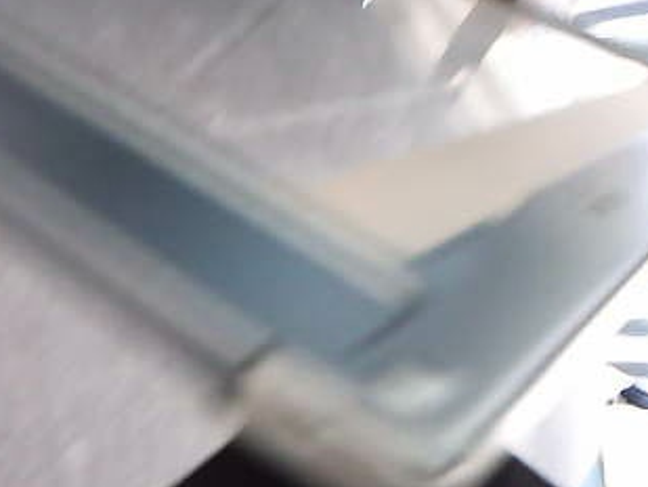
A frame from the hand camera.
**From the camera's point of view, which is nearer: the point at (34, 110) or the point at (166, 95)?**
the point at (34, 110)

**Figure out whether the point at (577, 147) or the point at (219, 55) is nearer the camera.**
the point at (577, 147)

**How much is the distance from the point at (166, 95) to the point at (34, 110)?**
roughly 18.8 cm

